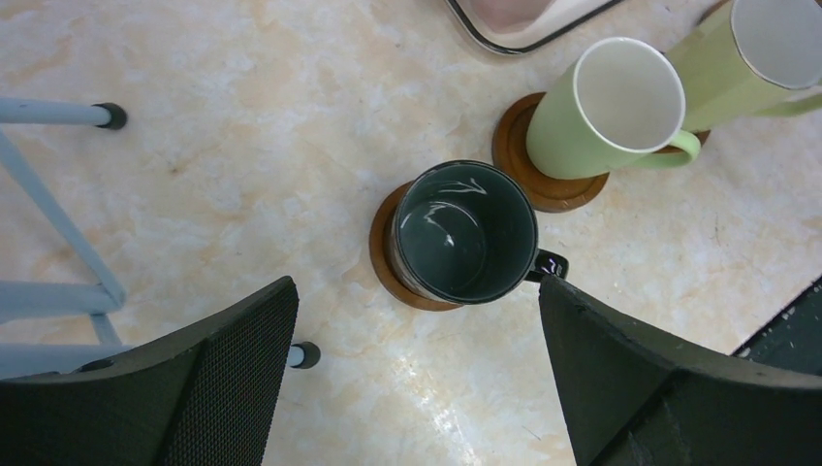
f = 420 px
Q: Which is horizontally closer to the left edge of the image, the green handle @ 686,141 or the dark grey-green cup @ 463,251?
A: the dark grey-green cup
Q: Which way in the image should the dark grey-green cup @ 463,251 be dragged so it ends up nearer the green handle, left or right?
A: right
Q: If this image loads line by line from the top down, which of the dark grey-green cup @ 463,251 or the green handle appears on screen first?
A: the green handle
